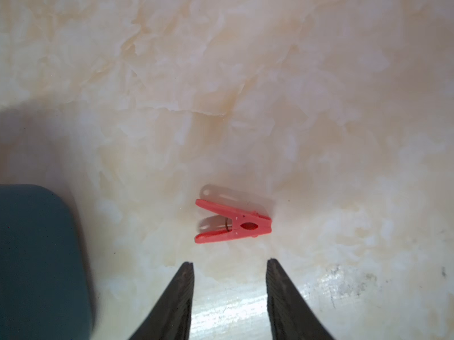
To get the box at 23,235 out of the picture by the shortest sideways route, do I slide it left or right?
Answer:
Left.
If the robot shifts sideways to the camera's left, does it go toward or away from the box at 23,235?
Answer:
Toward.
